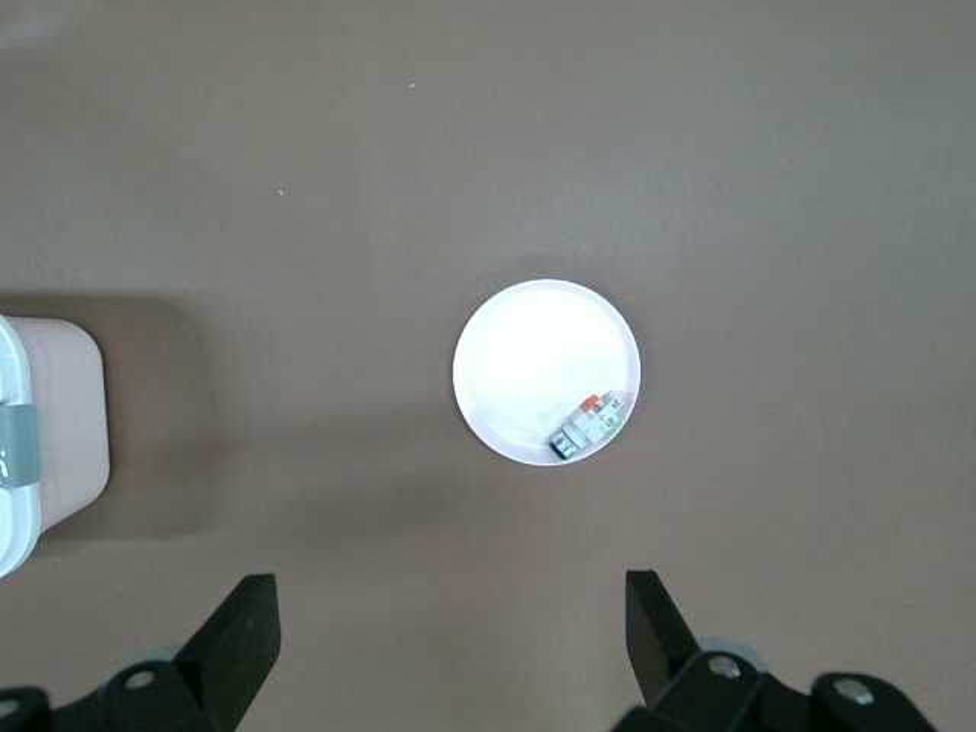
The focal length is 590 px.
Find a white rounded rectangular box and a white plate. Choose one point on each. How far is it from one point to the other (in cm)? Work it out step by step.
White rounded rectangular box: pixel (52, 377), depth ≈ 50.7 cm
White plate: pixel (546, 343), depth ≈ 59.1 cm
Offset across the image ≈ 43.7 cm
Depth offset = 59.1 - 50.7 = 8.4 cm
Total distance = √(offset across the image² + depth offset²) = √(43.7² + 8.4²) = 44.5 cm
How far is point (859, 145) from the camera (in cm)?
56.9
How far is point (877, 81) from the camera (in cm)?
56.2
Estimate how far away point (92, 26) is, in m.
0.571
